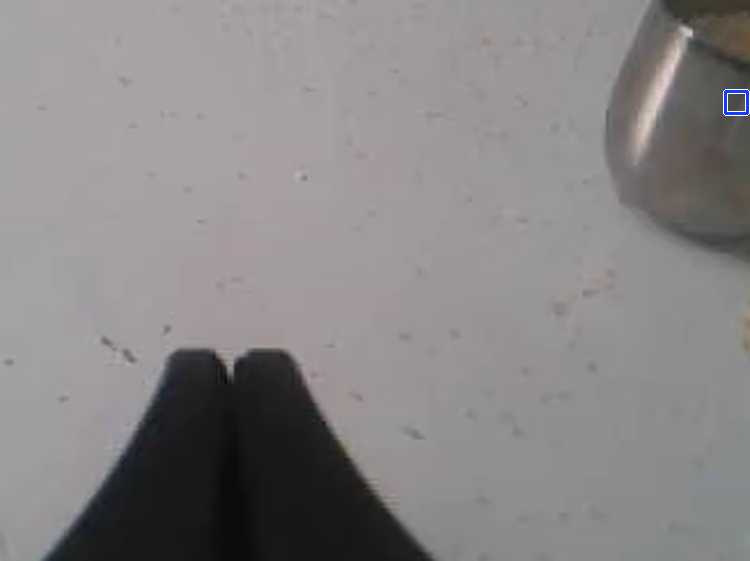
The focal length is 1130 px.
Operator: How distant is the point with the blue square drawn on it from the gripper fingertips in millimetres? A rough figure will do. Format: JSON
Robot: {"estimate_mm": 288}
